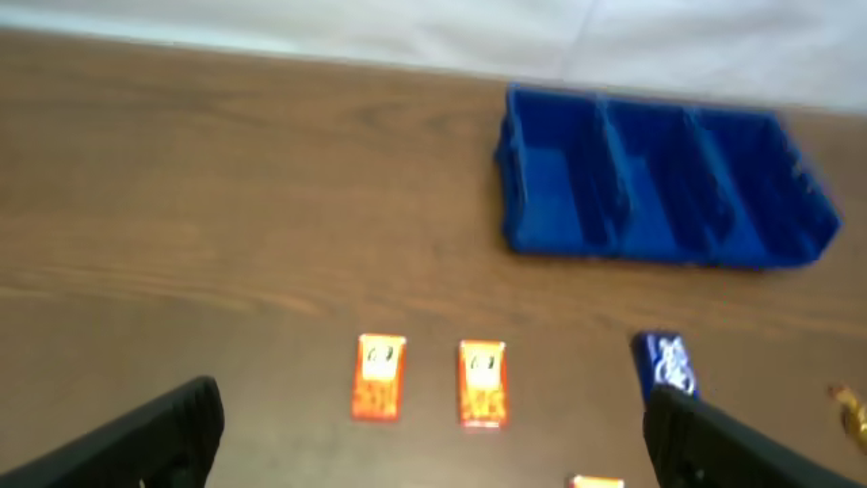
For this image, determine the depth of the orange plastic mint box at pixel (377, 387). Measure in inches.
13.5 in
The orange plastic mint box at pixel (377, 387): how wide (inches)?
1.4 in
How long is the orange plastic mint box at pixel (377, 387) from one end to the other (inches)?
2.5 in
What's the camera's distance to the blue plastic three-compartment tray (inches)?
19.5 in
Based on this photo, what's the distance between the orange plastic mint box at pixel (377, 387) and the blue plastic three-compartment tray at pixel (652, 182) (inches)?
14.9 in
